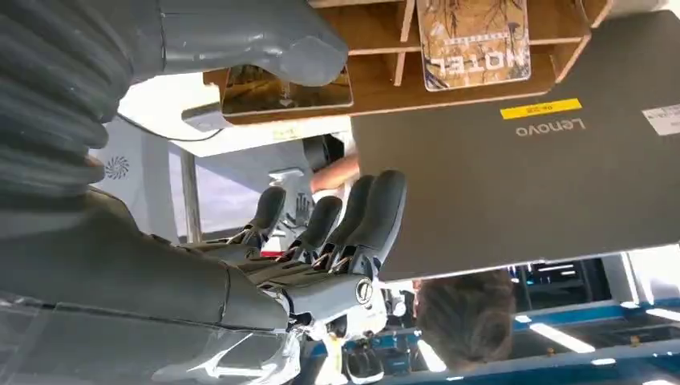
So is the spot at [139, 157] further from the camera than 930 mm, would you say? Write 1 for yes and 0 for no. 1
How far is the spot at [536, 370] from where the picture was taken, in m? Maybe 3.68 m.
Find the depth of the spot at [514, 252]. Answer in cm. Close to 27 cm.
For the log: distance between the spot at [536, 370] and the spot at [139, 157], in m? It's about 4.21 m.
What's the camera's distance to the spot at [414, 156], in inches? It's roughly 13 in from the lens.
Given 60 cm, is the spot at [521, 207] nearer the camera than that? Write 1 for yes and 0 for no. 1
